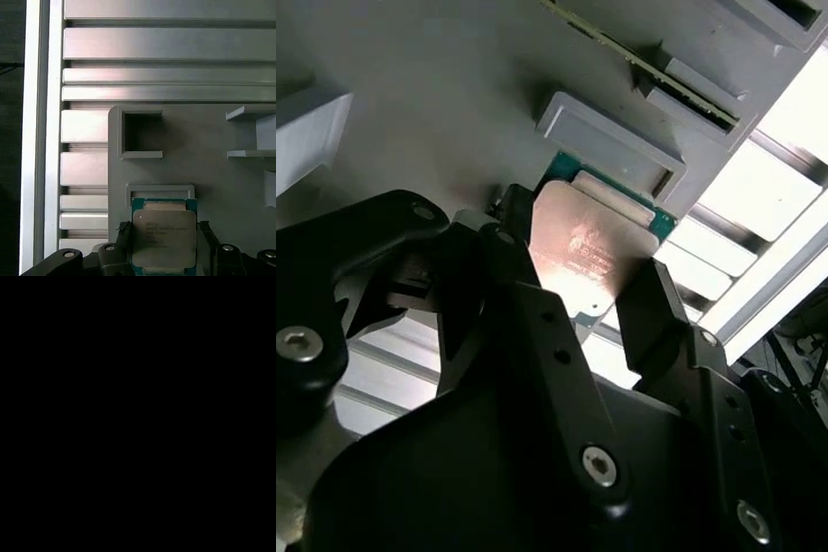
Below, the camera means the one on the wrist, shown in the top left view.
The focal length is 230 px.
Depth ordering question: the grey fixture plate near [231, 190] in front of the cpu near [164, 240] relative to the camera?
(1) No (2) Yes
1
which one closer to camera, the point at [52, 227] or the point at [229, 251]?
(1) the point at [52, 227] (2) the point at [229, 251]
2
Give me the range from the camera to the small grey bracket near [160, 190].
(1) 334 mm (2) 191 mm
2
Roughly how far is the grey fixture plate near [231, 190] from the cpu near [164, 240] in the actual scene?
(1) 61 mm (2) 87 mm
2
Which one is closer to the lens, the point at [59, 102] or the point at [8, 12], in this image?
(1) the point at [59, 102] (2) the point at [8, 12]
1
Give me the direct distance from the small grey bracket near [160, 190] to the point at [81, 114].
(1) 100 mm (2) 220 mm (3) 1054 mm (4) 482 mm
1
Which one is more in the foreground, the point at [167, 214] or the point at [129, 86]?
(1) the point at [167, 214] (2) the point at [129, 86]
1
